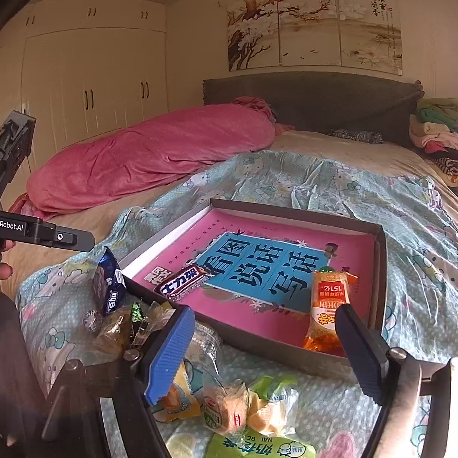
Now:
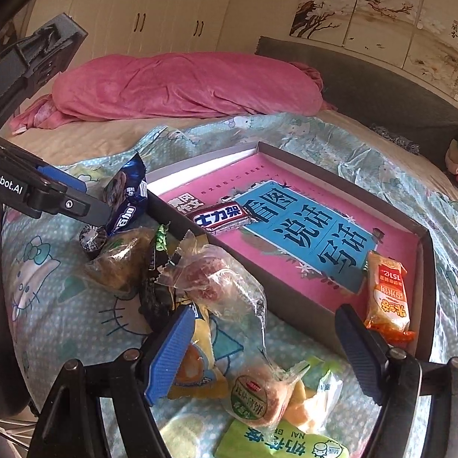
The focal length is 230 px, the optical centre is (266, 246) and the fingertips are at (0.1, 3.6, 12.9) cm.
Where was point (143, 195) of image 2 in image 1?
[119, 281]
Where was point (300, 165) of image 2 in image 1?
[250, 208]
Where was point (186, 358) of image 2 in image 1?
[170, 391]
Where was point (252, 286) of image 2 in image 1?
[199, 333]
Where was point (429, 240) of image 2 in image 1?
[383, 235]
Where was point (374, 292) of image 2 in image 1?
[312, 310]
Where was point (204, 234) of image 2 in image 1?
[166, 301]
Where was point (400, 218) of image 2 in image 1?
[352, 224]
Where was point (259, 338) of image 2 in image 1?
[213, 369]
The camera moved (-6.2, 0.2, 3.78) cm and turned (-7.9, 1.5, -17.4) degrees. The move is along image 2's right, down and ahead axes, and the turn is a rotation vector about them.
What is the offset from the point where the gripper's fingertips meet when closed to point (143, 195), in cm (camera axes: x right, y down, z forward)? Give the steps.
Match in image 1: (119, 281)
Lens distortion: too large to triangulate
Depth ≈ 16.9 cm
Right of the camera ≈ -10.4 cm
Down from the camera ≈ -4.3 cm
From the fingertips = (right, down, depth) - fingertips = (-10.4, -4.3, 16.9) - (0.1, 3.6, 12.9) = (-10.5, -7.9, 4.0) cm
If I closed now, would that point be between the fingertips? no
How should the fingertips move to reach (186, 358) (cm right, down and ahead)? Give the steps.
Match in image 1: (170, 391)
Lens distortion: too large to triangulate
Depth ≈ 11.0 cm
Right of the camera ≈ -4.4 cm
Down from the camera ≈ 6.1 cm
From the fingertips = (right, down, depth) - fingertips = (-4.4, 6.1, 11.0) - (0.1, 3.6, 12.9) = (-4.5, 2.5, -1.9) cm
If I closed now, would that point be between the fingertips? no
